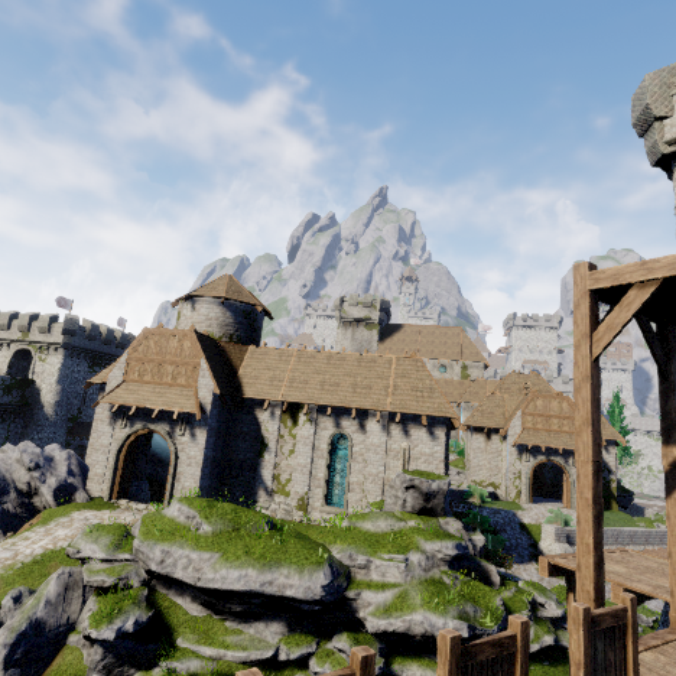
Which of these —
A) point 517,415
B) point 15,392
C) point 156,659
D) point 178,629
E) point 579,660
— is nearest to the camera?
point 579,660

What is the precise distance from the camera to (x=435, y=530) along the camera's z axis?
20.1m

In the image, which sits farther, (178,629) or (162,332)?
(162,332)

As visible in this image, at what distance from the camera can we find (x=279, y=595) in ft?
51.7

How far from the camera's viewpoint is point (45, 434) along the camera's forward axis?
4480 cm

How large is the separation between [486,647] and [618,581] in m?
11.6

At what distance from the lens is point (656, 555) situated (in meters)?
18.0

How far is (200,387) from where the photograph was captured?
24.0 metres

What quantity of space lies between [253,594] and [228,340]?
51.7ft

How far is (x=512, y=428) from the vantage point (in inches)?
1597

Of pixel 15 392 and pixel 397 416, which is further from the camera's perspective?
pixel 15 392

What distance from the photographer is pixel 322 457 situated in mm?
25220

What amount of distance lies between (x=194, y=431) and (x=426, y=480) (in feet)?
38.5

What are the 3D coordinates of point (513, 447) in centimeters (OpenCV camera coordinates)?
(1453, 906, 3941)

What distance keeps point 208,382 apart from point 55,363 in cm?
3173

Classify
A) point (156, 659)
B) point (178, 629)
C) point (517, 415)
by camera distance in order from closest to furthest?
1. point (156, 659)
2. point (178, 629)
3. point (517, 415)

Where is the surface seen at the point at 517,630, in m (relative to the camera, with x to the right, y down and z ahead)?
(1.70, 2.78, 4.58)

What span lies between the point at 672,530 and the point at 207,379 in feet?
65.7

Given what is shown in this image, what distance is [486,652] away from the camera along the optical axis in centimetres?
432

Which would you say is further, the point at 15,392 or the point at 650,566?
the point at 15,392

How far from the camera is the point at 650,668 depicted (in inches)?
276

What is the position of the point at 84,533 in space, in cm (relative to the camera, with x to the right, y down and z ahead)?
(-975, 750, 1772)

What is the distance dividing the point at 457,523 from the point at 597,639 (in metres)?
16.6
